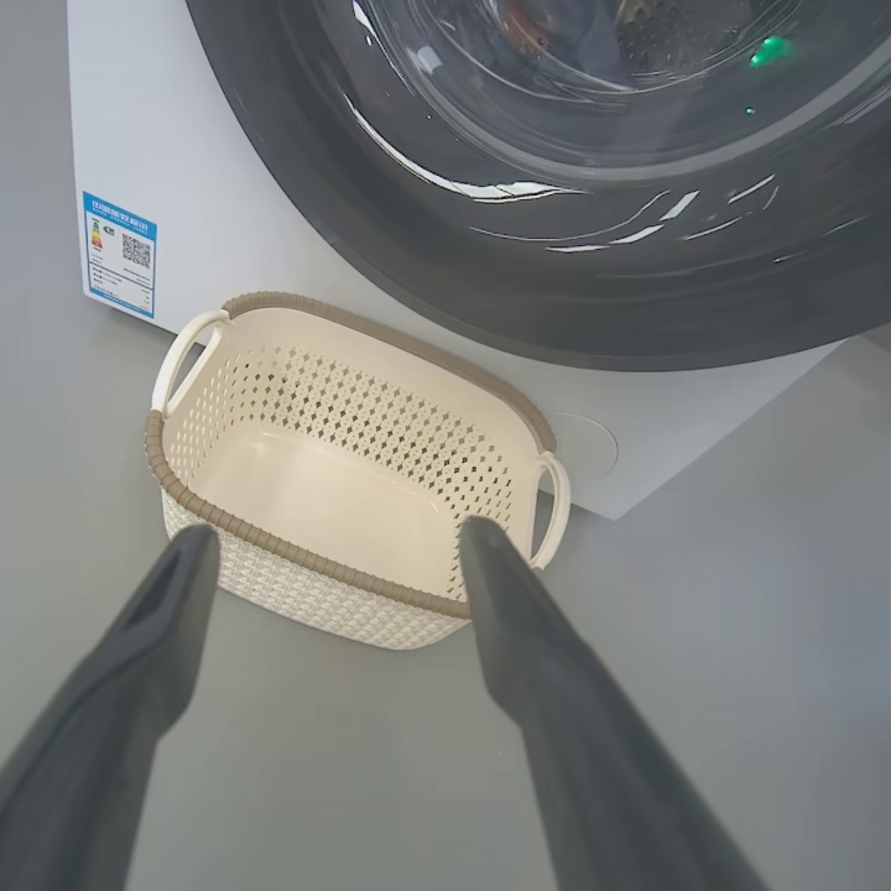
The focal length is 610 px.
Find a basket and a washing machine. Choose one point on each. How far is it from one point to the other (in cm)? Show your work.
Basket: pixel (337, 441), depth ≈ 54.6 cm
Washing machine: pixel (634, 193), depth ≈ 35.5 cm
Gap across the image ≈ 23.5 cm
Depth gap = 54.6 - 35.5 = 19.1 cm
Total distance = √(gap across the image² + depth gap²) = √(23.5² + 19.1²) = 30.3 cm
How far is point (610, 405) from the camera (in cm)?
48.5
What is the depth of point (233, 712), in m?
0.399
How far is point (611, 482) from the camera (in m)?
0.549
